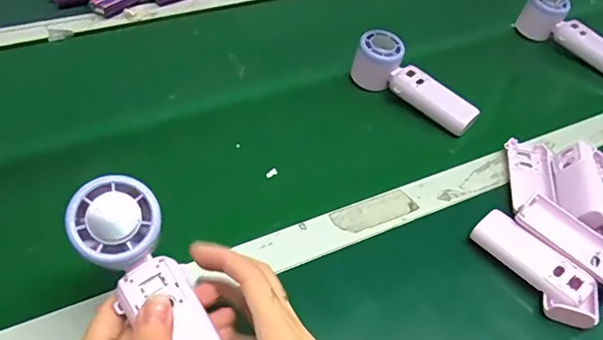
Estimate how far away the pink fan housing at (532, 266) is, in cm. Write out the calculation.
Edges: (472, 229), (599, 320)
True size ≈ 14.1 cm
Size in the image = √((599 − 472)² + (320 − 229)²) = 156 px
Focal length ≈ 510 px
Distance = focal length × true size ÷ size in the image = 510 × 14.1 ÷ 156 = 46.1 cm
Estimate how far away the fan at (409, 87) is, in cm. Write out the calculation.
Edges: (356, 49), (480, 113)
True size ≈ 16.8 cm
Size in the image = √((480 − 356)² + (113 − 49)²) = 140 px
Distance = focal length × true size ÷ size in the image = 510 × 16.8 ÷ 140 = 61.2 cm
